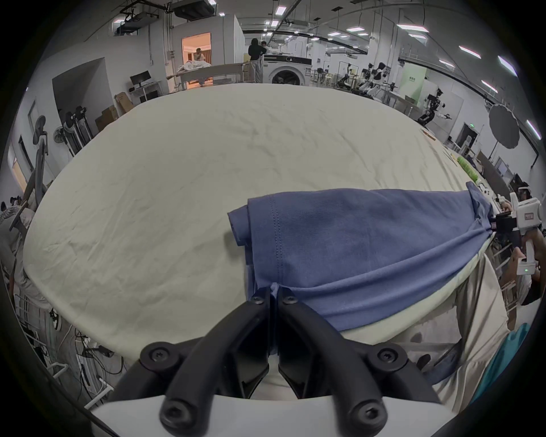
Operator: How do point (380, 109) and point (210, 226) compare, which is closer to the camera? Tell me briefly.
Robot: Weighing point (380, 109) against point (210, 226) for camera distance, the nearer is point (210, 226).
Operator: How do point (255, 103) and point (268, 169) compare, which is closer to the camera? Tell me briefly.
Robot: Weighing point (255, 103) against point (268, 169) for camera distance, the nearer is point (268, 169).
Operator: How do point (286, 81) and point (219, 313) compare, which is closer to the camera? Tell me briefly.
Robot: Weighing point (286, 81) against point (219, 313) for camera distance, the nearer is point (219, 313).
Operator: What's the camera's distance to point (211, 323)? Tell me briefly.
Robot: Point (211, 323) appears at a camera distance of 9.8 cm.
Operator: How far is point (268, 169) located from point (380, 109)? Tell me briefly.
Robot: Measured point to point, point (268, 169) and point (380, 109) are 92.6 cm apart.
